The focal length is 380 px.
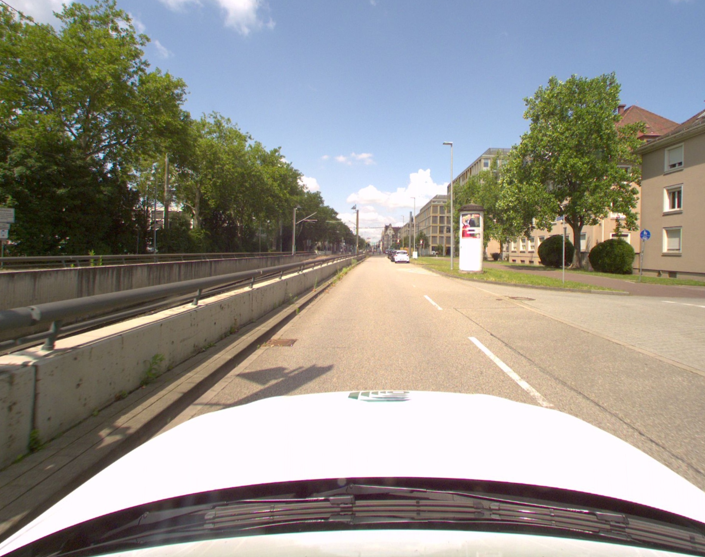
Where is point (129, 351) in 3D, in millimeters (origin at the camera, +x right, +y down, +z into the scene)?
(-2160, 695, 3881)

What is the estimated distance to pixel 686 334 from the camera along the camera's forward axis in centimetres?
720

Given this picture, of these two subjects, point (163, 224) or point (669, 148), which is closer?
point (669, 148)

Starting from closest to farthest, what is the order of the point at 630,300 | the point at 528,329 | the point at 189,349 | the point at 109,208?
the point at 189,349
the point at 528,329
the point at 630,300
the point at 109,208

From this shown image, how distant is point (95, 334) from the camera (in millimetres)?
3823

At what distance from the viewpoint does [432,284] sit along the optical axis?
17.2m

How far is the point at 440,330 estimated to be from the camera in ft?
24.4

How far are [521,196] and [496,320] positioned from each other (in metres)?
22.8

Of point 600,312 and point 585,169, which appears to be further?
point 585,169

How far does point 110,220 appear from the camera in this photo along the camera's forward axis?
97.5 feet

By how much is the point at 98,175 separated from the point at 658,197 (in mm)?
41461

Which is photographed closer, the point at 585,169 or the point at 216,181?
the point at 585,169

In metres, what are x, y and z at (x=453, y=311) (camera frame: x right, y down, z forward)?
(2.67, 0.83, 9.72)

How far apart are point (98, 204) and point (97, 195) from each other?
24.7 inches

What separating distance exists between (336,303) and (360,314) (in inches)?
75.6

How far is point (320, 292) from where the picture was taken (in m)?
13.7

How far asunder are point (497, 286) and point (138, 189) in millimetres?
37979

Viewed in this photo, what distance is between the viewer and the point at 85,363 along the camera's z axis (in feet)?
10.8

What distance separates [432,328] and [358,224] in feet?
140

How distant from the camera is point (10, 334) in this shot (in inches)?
105

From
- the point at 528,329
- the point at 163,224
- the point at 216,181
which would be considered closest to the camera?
the point at 528,329

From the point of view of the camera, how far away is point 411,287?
15.8 metres

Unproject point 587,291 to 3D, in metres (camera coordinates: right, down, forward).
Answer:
(9.80, 0.54, 15.13)
